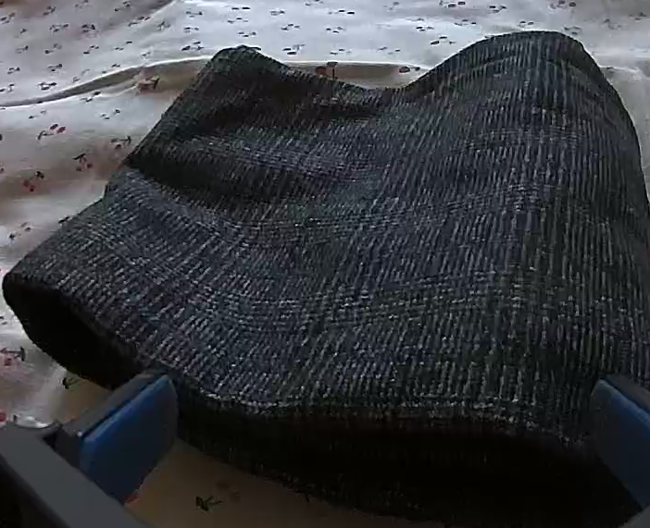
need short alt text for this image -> Dark woven garment between gripper jaws
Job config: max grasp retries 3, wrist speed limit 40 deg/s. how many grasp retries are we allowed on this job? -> 3
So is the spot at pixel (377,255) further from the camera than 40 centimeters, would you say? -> No
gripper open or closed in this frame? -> Open
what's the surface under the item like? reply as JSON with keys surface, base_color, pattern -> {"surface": "fabric sheet", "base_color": "white", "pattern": "small cherry-like print"}
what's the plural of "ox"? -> Oxen
